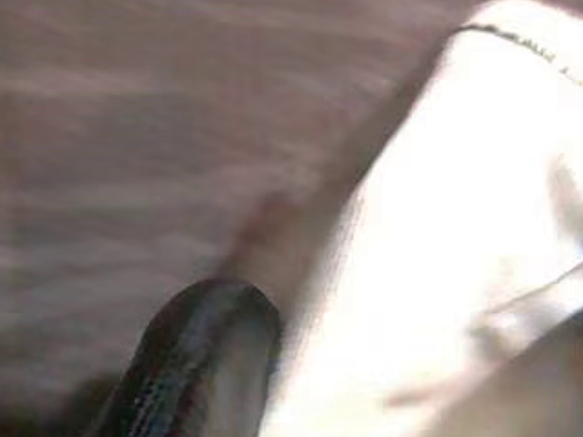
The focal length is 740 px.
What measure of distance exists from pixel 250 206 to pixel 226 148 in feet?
0.046

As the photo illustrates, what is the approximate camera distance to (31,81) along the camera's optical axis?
12.8 cm

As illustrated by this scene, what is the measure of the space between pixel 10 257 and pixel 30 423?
0.028 m

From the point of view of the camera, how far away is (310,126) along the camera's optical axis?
17.8 centimetres

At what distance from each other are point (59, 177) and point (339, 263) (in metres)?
0.058

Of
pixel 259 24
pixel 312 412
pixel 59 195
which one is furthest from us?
pixel 259 24

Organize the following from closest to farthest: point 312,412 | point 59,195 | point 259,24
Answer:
1. point 312,412
2. point 59,195
3. point 259,24

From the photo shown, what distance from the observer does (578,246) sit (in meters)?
0.101

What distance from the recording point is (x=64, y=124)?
0.436 feet

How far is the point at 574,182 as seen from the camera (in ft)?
0.321

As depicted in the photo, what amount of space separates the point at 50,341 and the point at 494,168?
80mm

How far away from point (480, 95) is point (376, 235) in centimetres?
2.7

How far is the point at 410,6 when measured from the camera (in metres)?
0.199

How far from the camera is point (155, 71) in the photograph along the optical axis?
146 mm

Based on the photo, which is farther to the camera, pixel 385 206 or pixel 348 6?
pixel 348 6

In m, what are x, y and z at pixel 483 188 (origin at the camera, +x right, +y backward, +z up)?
(0.028, -0.103, 0.004)

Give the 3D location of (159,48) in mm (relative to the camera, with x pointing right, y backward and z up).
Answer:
(-25, -147, 32)

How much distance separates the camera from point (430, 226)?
103mm

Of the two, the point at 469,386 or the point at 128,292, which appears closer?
the point at 469,386

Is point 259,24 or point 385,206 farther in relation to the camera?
point 259,24

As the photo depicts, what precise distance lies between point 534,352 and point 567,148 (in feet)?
0.095

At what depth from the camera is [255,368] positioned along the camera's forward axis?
86mm

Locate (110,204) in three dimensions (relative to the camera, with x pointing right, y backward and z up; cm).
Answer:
(-3.3, -13.9, 0.2)
